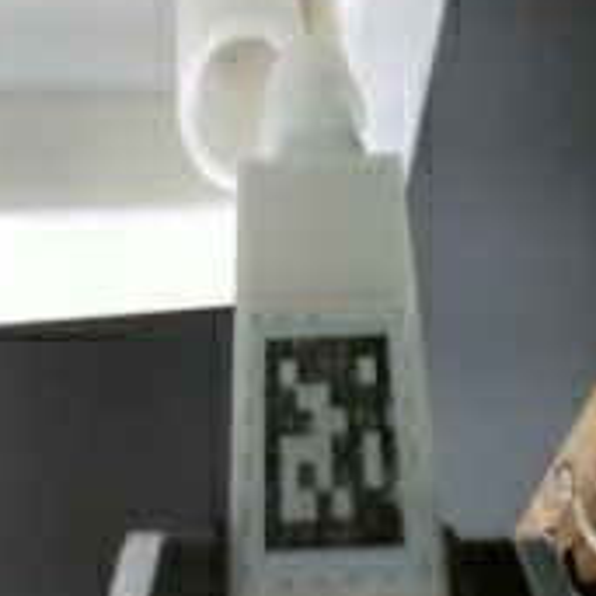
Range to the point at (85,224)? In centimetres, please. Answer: 14.6 cm.
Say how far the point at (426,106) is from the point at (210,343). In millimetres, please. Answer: It's about 100 mm.
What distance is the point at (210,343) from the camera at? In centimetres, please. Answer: Close to 22.3 cm.
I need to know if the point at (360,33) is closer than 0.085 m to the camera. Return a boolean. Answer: false
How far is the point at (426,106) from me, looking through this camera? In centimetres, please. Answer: The camera is 18.1 cm from the point at (426,106).
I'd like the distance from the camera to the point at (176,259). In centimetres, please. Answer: Close to 15.6 cm.
